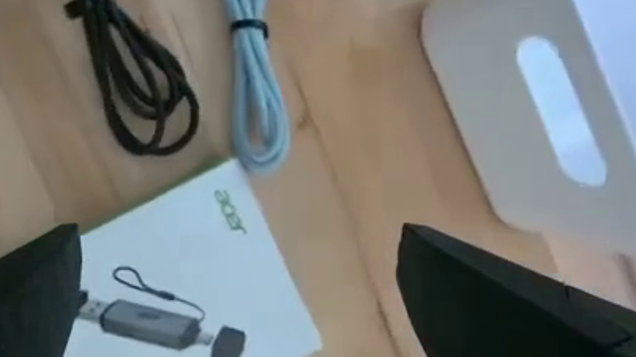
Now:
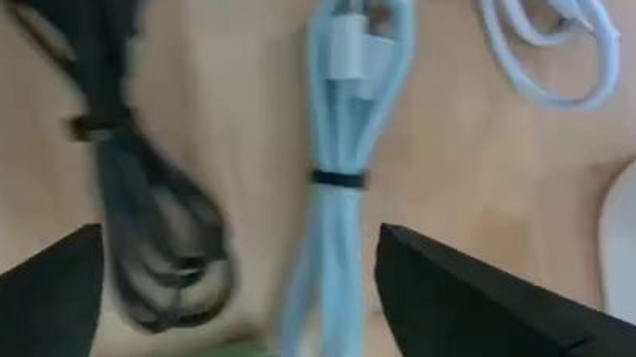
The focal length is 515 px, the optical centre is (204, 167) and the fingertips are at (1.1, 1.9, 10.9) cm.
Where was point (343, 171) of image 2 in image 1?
[250, 18]
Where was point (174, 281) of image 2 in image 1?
[152, 115]
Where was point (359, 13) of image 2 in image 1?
out of view
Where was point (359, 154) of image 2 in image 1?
[257, 8]
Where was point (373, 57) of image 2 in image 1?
out of view
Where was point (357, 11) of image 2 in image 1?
out of view
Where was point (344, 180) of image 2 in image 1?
[252, 24]
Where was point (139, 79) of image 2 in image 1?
out of view
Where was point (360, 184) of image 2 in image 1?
[263, 28]
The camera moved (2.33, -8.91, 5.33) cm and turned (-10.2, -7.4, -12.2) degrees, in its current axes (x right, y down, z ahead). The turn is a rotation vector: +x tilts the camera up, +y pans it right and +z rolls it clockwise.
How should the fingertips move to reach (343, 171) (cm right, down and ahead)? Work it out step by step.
In image 1: (250, 18)
Lens distortion: small
With the camera's turn undone = (250, 18) rotated by (10.2, 7.4, 12.2) degrees = (368, -70)
Shift in y = -70 - 171 = -241 px
Pixels from centre = -70 - 167 = -237 px
Depth = (focal length * move down - pixels from centre * move ahead) / shift = (515 * (-8.91) - (-237) * 5.33) / (-241) = (-4588.65 - (-1263.21)) / (-241) = -3325.44 / (-241) = 13.8 cm
Right of the camera = (x - centre x) * depth / focal length = (343 - 204) * 13.8 / 515 = 3.7 cm
Down from the camera = (y - centre y) * depth / focal length = (171 - 167) * 13.8 / 515 = 0.1 cm
Offset = (right, down, depth) - fingertips = (3.7, 0.1, 13.8) - (1.1, 1.9, 10.9) = (2.6, -1.8, 2.9) cm
Between the fingers? no
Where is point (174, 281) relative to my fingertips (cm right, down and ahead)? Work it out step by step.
In image 1: (152, 115)
Lens distortion: small
With the camera's turn undone = (152, 115) rotated by (10.2, 7.4, 12.2) degrees = (240, 17)
Shift in y = 17 - 281 = -264 px
Pixels from centre = 17 - 167 = -150 px
Depth = (focal length * move down - pixels from centre * move ahead) / shift = (515 * (-8.91) - (-150) * 5.33) / (-264) = (-4588.65 - (-799.5)) / (-264) = -3789.15 / (-264) = 14.4 cm
Right of the camera = (x - centre x) * depth / focal length = (174 - 204) * 14.4 / 515 = -0.8 cm
Down from the camera = (y - centre y) * depth / focal length = (281 - 167) * 14.4 / 515 = 3.2 cm
Offset = (right, down, depth) - fingertips = (-0.8, 3.2, 14.4) - (1.1, 1.9, 10.9) = (-1.9, 1.3, 3.5) cm
Between the fingers? no
